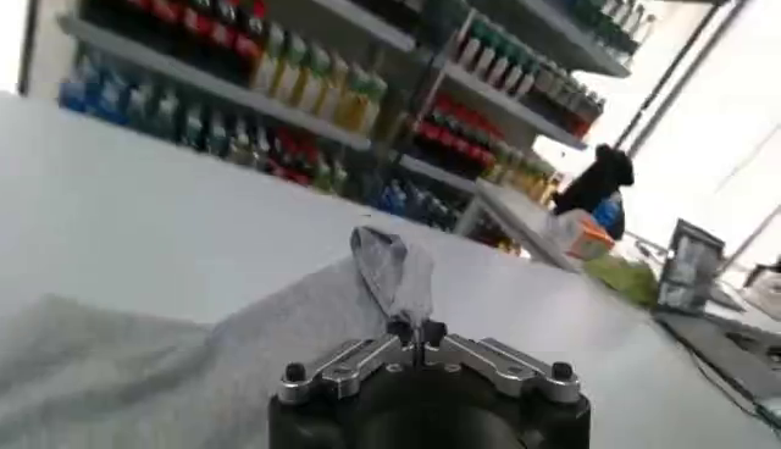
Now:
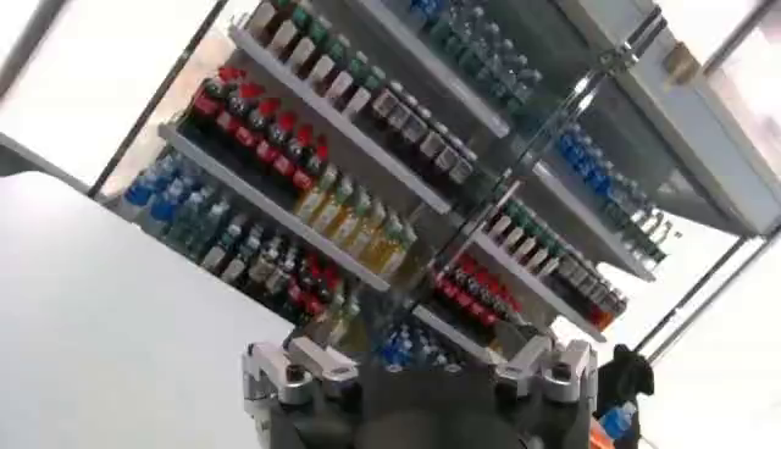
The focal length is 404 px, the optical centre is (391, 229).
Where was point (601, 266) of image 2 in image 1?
[575, 73]
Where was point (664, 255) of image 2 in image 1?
[637, 45]
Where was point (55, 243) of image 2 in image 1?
[12, 150]
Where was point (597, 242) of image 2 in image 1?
[569, 47]
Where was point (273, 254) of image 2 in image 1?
[244, 139]
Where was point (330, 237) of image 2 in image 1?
[297, 105]
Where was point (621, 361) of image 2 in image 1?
[604, 161]
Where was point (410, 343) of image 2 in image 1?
[404, 195]
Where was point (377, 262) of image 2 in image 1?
[353, 121]
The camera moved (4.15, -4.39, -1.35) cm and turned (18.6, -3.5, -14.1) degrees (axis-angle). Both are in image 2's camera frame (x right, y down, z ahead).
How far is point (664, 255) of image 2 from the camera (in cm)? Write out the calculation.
Same point in image 1: (637, 45)
Lens distortion: small
Corrected for the turn = (637, 45) rotated by (-18.6, 3.5, 14.1) degrees = (676, 246)
Shift in x = 676 - 664 = 12 px
Pixels from centre = 676 - 391 = 285 px
Depth = (focal length · move right - pixels from centre · move ahead) / shift = (404 · 4.15 - 285 · (-1.35)) / 12 = (1676.6 - (-384.75)) / 12 = 2061.35 / 12 = 171.8 cm
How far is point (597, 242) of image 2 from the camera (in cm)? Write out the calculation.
Same point in image 1: (569, 47)
Lens distortion: small
Corrected for the turn = (569, 47) rotated by (-18.6, 3.5, 14.1) degrees = (608, 233)
Shift in x = 608 - 597 = 11 px
Pixels from centre = 608 - 391 = 217 px
Depth = (focal length · move right - pixels from centre · move ahead) / shift = (404 · 4.15 - 217 · (-1.35)) / 11 = (1676.6 - (-292.95)) / 11 = 1969.55 / 11 = 179.0 cm
